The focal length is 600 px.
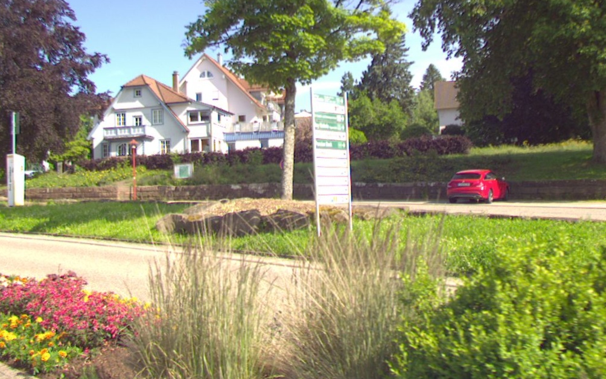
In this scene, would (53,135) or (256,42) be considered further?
(53,135)

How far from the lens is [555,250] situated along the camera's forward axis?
27.2ft

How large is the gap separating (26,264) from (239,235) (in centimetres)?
391

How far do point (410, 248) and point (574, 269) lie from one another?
2500mm

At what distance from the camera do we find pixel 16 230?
16.2 metres

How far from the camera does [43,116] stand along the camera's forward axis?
131 ft

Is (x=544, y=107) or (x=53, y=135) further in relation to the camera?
(x=544, y=107)

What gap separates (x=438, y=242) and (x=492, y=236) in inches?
35.2

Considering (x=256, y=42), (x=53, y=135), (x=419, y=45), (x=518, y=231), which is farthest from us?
(x=53, y=135)

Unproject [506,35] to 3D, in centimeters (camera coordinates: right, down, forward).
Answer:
(1045, -770, 3084)

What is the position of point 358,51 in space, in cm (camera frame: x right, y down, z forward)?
(142, -344, 1529)

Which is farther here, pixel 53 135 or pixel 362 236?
pixel 53 135

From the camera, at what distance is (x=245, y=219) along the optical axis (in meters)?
12.0

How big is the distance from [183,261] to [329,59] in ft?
25.3

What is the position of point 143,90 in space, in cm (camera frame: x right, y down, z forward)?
(-1493, -897, 5593)

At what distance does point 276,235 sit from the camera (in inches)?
464

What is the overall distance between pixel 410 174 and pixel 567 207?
40.3 ft

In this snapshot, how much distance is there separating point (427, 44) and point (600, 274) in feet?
85.0

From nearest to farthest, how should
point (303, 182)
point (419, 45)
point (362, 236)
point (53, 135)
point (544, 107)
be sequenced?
point (362, 236)
point (419, 45)
point (303, 182)
point (53, 135)
point (544, 107)

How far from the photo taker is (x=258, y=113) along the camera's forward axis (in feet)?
243

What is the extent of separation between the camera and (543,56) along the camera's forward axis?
29279mm

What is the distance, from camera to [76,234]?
48.6ft

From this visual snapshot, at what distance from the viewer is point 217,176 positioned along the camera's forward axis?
36.7 m
